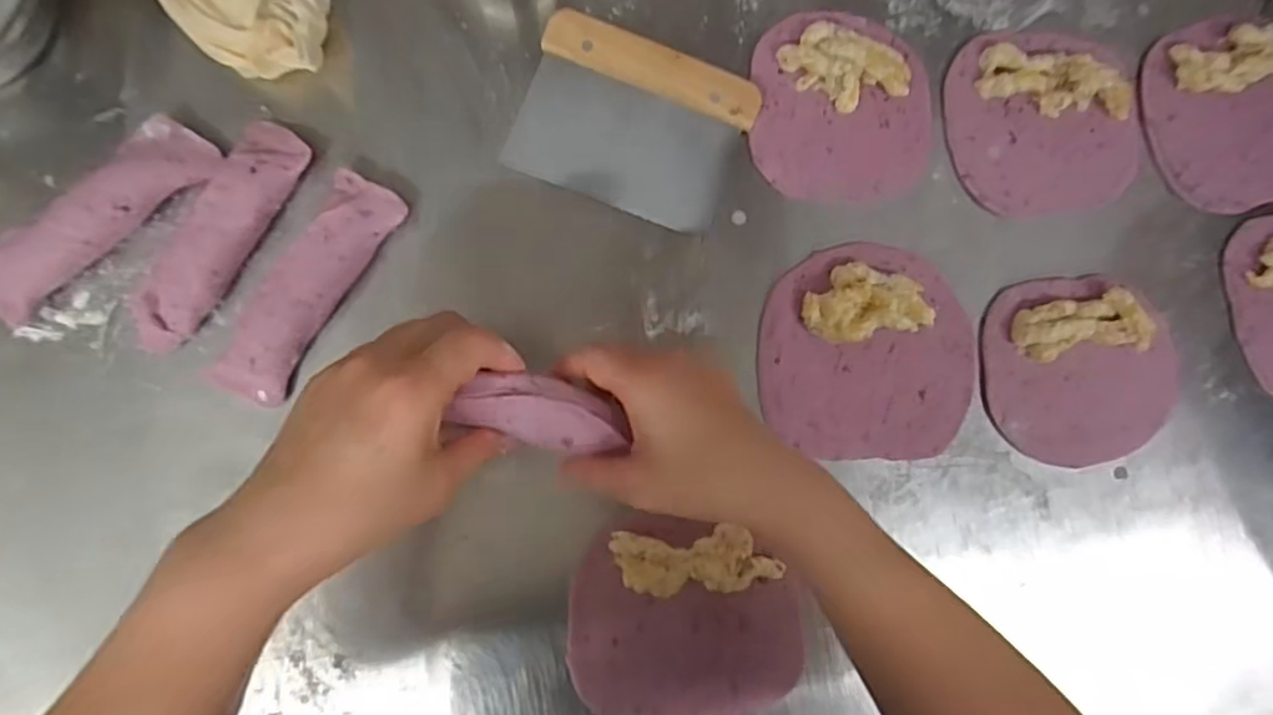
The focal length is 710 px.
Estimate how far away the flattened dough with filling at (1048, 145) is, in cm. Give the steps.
Edge pixels: (943, 127), (1140, 127)
True size ≈ 13.9 cm
Size in pixels = 1140 - 943 = 197 px
Distance = focal length × true size / size in pixels = 710 × 13.9 / 197 = 50.1 cm
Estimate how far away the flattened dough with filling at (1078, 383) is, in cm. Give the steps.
Edge pixels: (979, 375), (1179, 375)
True size ≈ 13.8 cm
Size in pixels = 1179 - 979 = 200 px
Distance = focal length × true size / size in pixels = 710 × 13.8 / 200 = 49.0 cm
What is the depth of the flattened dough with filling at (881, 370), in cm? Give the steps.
Edge pixels: (756, 351), (975, 351)
True size ≈ 14.7 cm
Size in pixels = 975 - 756 = 219 px
Distance = focal length × true size / size in pixels = 710 × 14.7 / 219 = 47.7 cm
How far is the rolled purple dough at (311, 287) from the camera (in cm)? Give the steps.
Edge pixels: (378, 183), (237, 393)
True size ≈ 15.9 cm
Size in pixels = √((378 - 237)² + (393 - 183)²) = 253 px
Distance = focal length × true size / size in pixels = 710 × 15.9 / 253 = 44.6 cm
